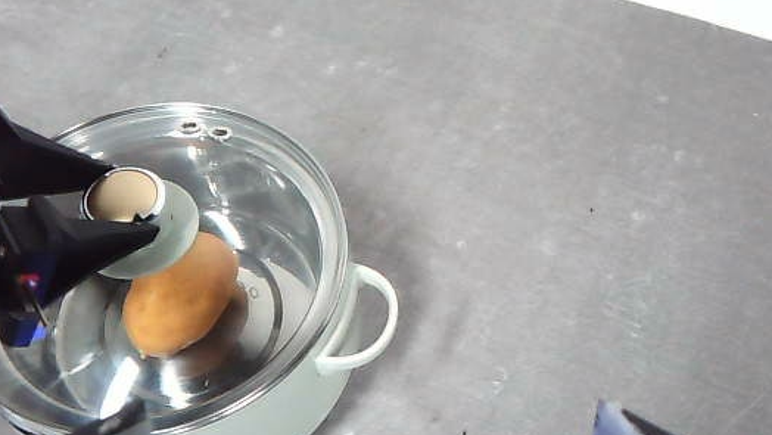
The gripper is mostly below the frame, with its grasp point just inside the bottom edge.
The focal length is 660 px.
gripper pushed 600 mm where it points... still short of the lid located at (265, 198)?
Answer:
No
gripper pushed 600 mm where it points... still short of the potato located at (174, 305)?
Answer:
No
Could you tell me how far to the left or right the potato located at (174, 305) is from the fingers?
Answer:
Should be 12.8 cm left.
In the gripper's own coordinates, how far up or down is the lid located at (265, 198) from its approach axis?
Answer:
The gripper should go 3.8 cm down.
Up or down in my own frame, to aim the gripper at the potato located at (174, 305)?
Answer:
It's down.
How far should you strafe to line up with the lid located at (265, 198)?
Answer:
That's 7.6 cm left.
